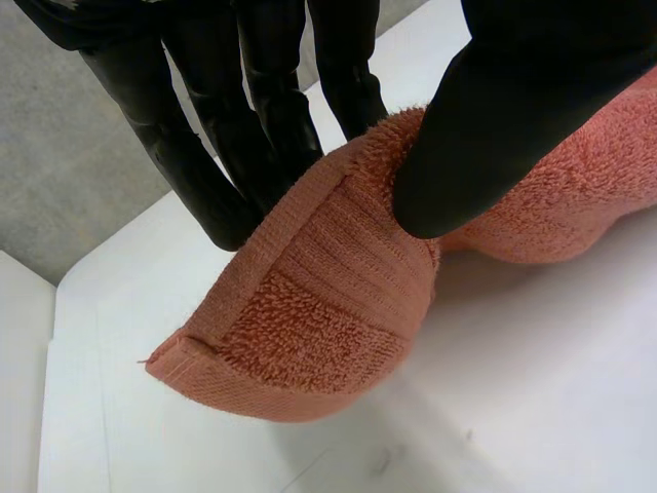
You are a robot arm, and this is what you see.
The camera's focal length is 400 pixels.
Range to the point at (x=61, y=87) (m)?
About 0.545m
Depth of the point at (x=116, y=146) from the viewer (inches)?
About 24.0in
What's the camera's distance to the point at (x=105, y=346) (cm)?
About 45.1cm
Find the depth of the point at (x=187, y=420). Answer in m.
About 0.329m
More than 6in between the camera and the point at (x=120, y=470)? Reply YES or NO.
YES
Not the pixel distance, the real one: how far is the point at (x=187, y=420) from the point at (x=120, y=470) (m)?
About 0.064m
